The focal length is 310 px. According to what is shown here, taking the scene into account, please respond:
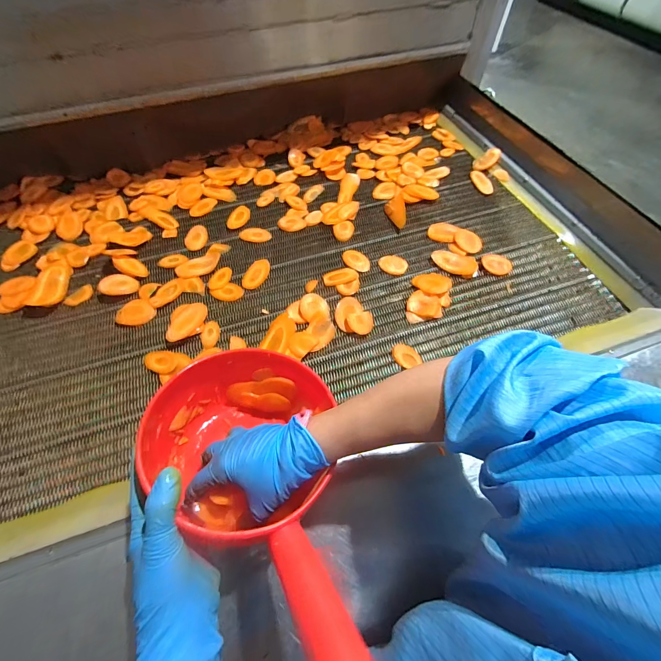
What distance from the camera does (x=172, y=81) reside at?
2.243 ft

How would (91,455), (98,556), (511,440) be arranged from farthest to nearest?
(91,455) > (98,556) > (511,440)

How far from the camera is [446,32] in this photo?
77.9 centimetres

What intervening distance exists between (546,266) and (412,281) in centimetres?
28.4

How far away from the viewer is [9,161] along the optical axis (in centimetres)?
73.5

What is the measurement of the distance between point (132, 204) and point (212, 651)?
83.7 centimetres

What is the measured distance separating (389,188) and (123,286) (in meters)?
0.63

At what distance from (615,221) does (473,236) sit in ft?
0.88

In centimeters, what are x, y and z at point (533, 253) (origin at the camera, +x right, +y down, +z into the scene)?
(42.9, -16.2, 64.5)

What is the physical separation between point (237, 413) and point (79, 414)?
276mm

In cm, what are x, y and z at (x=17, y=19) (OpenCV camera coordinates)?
(-55.2, -54.8, 53.9)

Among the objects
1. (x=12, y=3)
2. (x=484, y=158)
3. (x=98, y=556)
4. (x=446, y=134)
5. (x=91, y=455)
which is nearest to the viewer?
(x=98, y=556)

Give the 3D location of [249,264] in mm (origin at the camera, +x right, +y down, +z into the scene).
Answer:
(-168, -138, 635)

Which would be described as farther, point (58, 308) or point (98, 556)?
point (58, 308)

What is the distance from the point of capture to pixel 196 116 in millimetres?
822

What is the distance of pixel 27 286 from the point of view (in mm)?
591

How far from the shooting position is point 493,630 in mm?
174

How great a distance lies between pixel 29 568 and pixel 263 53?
0.98 metres

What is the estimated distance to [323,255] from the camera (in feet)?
2.13

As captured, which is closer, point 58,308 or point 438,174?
point 58,308

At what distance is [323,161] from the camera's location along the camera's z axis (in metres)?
0.81

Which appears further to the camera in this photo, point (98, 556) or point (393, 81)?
point (393, 81)

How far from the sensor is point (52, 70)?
59.8 centimetres
